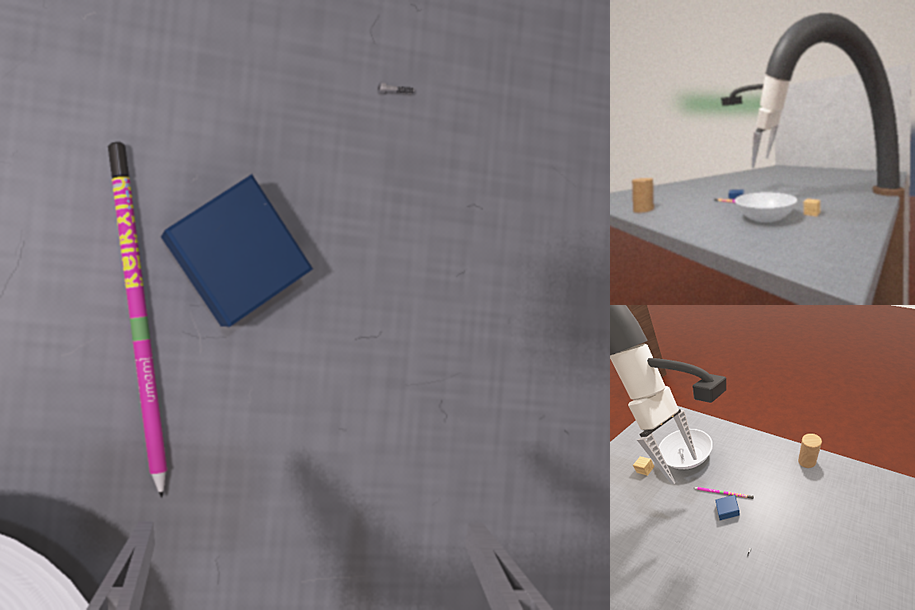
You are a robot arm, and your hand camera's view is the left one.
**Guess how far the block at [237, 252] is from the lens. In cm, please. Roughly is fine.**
24 centimetres

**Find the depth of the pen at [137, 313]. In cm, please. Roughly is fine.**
25 centimetres

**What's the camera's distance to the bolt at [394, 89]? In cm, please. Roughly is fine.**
29 centimetres

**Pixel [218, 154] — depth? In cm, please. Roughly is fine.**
27 centimetres

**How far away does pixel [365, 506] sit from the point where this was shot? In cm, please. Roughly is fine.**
28 centimetres

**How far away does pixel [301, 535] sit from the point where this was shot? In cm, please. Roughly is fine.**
28 centimetres

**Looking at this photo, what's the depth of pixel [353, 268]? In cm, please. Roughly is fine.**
29 centimetres

